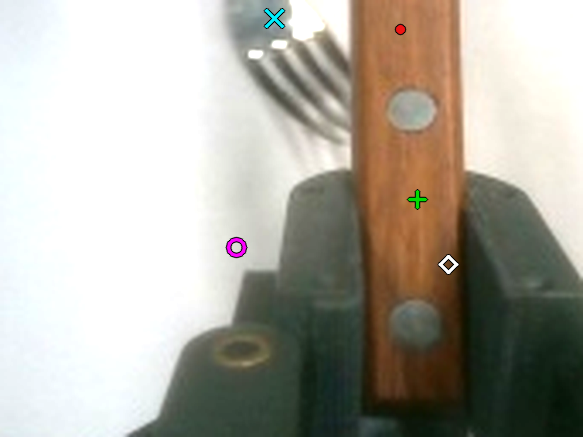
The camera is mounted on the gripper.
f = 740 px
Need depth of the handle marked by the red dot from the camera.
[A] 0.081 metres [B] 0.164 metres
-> [A] 0.081 metres
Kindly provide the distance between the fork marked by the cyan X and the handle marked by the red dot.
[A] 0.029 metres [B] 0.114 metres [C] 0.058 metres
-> [B] 0.114 metres
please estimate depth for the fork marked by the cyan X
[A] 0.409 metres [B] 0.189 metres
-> [B] 0.189 metres
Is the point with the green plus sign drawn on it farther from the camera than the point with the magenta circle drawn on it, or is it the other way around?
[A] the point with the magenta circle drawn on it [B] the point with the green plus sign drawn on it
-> [A] the point with the magenta circle drawn on it
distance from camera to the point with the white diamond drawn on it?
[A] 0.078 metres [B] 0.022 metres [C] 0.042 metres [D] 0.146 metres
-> [A] 0.078 metres
